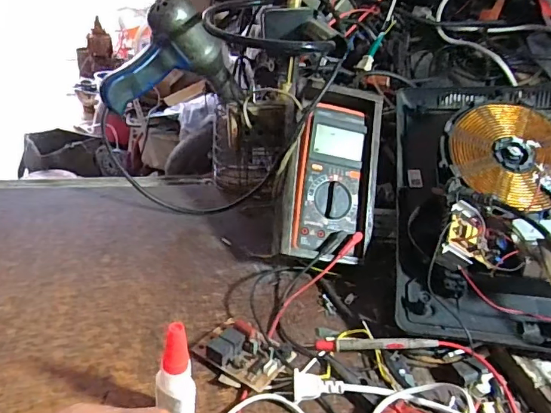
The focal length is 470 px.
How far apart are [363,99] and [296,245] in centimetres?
19.9

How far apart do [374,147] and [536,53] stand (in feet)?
1.546

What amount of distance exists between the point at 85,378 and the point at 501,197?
46.3cm

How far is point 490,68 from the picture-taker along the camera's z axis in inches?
33.19

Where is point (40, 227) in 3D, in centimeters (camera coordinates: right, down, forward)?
(-26.7, 2.4, 54.4)

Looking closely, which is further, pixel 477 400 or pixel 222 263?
pixel 222 263

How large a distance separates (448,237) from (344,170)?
146 mm

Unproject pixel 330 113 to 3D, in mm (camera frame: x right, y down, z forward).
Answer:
(66, -111, 560)

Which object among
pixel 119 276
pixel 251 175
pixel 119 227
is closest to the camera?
pixel 119 276

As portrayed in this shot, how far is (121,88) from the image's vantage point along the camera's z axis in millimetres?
541

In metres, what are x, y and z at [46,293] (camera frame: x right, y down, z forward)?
(-0.228, 0.087, 0.477)

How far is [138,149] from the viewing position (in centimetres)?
216.2

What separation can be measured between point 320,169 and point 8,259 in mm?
350

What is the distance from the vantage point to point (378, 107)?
0.563m

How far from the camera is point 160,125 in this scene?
6.840ft

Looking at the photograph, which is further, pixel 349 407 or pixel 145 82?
pixel 145 82

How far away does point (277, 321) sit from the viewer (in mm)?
475

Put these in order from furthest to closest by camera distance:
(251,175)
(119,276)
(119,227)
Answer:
(251,175) → (119,227) → (119,276)

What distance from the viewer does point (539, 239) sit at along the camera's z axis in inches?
17.40

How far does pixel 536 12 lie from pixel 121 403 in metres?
0.881

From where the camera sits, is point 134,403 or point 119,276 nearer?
point 134,403

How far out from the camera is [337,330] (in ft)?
1.574

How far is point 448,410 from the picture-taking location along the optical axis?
1.286 feet
